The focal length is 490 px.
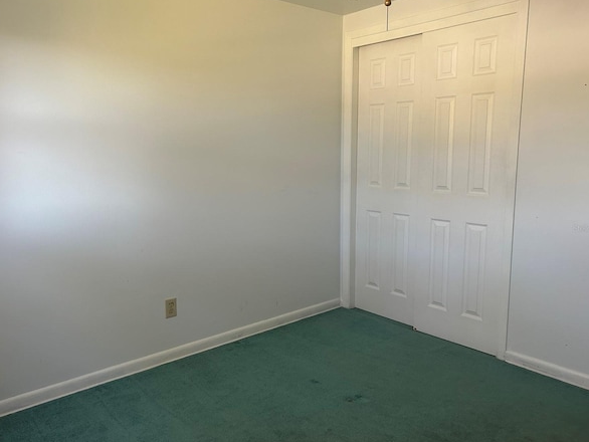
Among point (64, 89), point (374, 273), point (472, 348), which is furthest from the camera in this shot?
point (374, 273)

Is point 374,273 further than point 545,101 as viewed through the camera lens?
Yes

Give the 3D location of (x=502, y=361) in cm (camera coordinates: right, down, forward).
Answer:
(120, 81, 284)

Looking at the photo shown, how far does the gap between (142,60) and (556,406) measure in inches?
107

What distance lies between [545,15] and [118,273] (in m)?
2.60

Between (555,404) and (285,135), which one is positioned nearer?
(555,404)

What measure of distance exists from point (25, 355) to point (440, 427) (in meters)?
1.99

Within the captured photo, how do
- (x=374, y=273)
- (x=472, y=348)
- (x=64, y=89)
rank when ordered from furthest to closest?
(x=374, y=273) > (x=472, y=348) > (x=64, y=89)

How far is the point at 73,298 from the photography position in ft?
8.17

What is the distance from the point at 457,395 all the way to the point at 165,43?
7.86 feet

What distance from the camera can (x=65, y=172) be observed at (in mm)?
2393

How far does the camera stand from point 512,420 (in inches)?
87.9

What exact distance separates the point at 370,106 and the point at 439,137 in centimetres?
64

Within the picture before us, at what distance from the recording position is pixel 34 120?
7.47ft

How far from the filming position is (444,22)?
297cm

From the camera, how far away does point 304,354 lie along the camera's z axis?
2966 millimetres

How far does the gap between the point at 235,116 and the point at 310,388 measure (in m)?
1.65

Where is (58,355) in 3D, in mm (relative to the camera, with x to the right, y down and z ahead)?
(-1199, 682, 2470)

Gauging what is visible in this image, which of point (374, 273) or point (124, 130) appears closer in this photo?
point (124, 130)

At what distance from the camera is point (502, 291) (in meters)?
2.85

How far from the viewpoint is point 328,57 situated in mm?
3483

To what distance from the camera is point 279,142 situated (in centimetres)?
328

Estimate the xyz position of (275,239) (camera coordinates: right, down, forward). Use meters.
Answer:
(-0.13, 0.13, 3.35)
